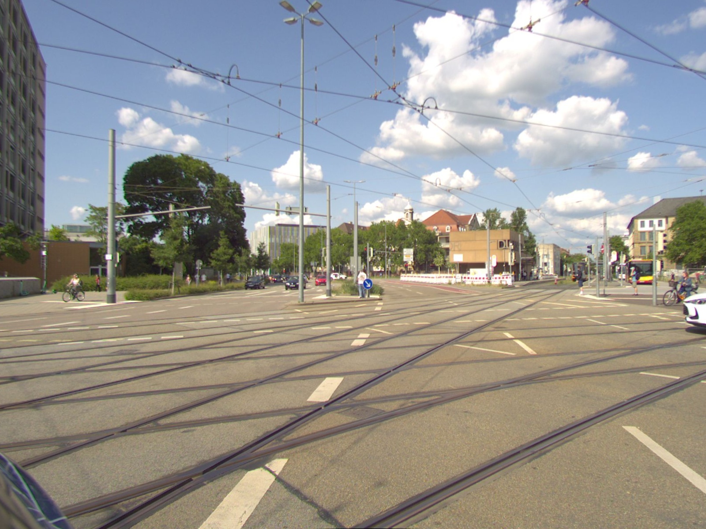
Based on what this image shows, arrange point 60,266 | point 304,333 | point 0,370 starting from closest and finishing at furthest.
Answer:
point 0,370 → point 304,333 → point 60,266

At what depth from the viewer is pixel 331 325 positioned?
14.0 meters

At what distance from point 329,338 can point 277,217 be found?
19855mm

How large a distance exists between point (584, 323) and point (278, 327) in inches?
380

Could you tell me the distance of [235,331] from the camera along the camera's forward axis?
12.6 meters

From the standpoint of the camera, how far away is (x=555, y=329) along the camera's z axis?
1229 centimetres

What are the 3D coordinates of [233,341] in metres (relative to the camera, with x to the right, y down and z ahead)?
(-2.87, 1.80, 10.74)

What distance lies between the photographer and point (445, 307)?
21.8m

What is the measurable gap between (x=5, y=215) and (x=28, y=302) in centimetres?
3014

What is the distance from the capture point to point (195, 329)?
1340 centimetres

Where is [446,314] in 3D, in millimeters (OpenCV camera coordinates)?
(3796, 1944, 17647)

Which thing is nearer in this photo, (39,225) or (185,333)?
(185,333)

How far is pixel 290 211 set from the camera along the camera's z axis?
29.5m

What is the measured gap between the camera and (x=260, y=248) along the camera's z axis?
72.0 m

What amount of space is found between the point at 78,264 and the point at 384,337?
49.7 meters

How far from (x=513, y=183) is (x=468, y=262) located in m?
47.6

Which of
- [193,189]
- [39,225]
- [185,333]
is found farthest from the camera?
[39,225]

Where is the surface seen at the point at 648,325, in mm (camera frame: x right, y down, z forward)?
(8866, 1778, 12858)

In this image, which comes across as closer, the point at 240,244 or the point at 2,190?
the point at 2,190

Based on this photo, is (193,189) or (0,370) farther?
(193,189)

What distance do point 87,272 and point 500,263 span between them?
52808 mm

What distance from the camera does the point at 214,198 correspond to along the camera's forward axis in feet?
241

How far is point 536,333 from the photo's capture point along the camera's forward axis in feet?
37.5
